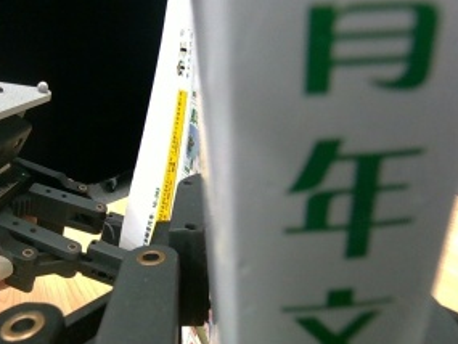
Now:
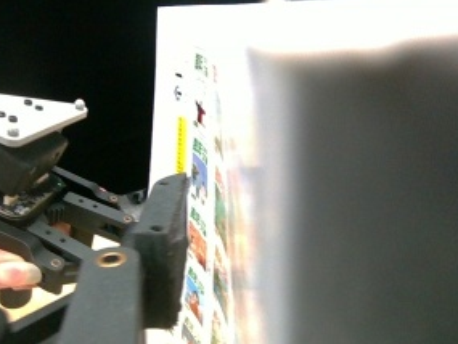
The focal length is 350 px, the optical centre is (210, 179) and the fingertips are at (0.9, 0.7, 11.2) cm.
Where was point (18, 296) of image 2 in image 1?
out of view
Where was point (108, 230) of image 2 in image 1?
[79, 220]
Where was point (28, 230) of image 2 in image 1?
out of view
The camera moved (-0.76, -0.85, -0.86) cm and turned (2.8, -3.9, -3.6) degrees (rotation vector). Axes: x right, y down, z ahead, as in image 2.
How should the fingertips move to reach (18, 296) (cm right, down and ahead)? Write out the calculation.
In image 1: out of view, so can't triangulate
Depth ≈ 25.2 cm
Right of the camera ≈ -14.0 cm
Down from the camera ≈ 8.5 cm
From the fingertips = (right, down, depth) - fingertips = (-14.0, 8.5, 25.2) - (0.9, 0.7, 11.2) = (-14.9, 7.8, 14.0) cm
Would the fingertips close on that exact spot? no
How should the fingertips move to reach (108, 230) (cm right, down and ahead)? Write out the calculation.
In image 1: (79, 220)
Lens distortion: small
Corrected for the turn = (79, 220) rotated by (-2.8, 3.9, 3.6) degrees = (102, 229)
Disparity in x = 102 - 108 = -6 px, too small to triangulate
Depth ≈ 24.0 cm
Right of the camera = (x - centre x) × depth / focal length = (108 - 210) × 24.0 / 350 = -7.0 cm
Down from the camera = (y - centre y) × depth / focal length = (230 - 179) × 24.0 / 350 = 3.5 cm
From the fingertips = (right, down, depth) - fingertips = (-7.0, 3.5, 24.0) - (0.9, 0.7, 11.2) = (-7.9, 2.8, 12.8) cm
Would the fingertips close on that exact spot? no
